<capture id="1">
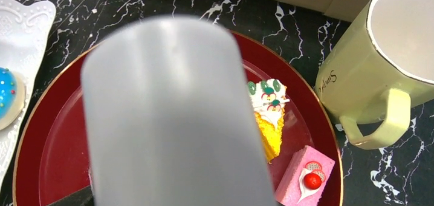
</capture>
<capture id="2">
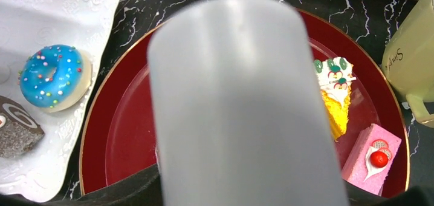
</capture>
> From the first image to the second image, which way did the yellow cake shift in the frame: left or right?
Right
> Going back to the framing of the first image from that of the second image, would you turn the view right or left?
Right
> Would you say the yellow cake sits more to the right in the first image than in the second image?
No
